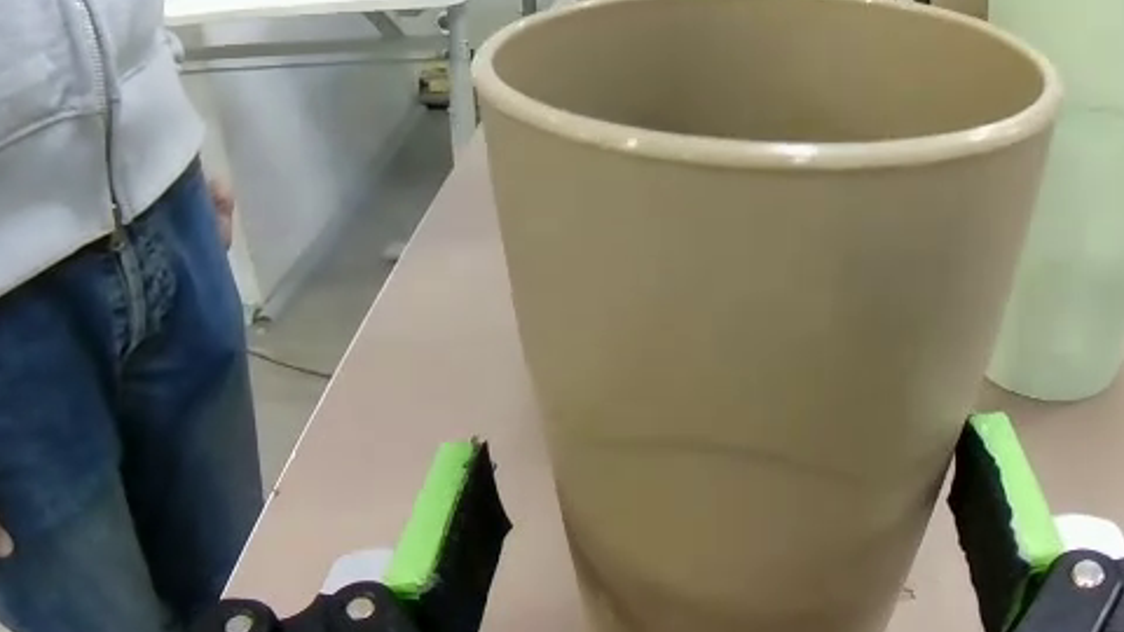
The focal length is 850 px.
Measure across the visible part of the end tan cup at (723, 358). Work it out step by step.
Actual span ~ 6.6 cm
Opposite edges: (533, 389), (1000, 313)
Apparent span = sqrt((1000 - 533)**2 + (389 - 313)**2) = 473 px
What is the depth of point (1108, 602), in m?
0.079
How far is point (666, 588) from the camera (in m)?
0.122
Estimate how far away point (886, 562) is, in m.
0.125
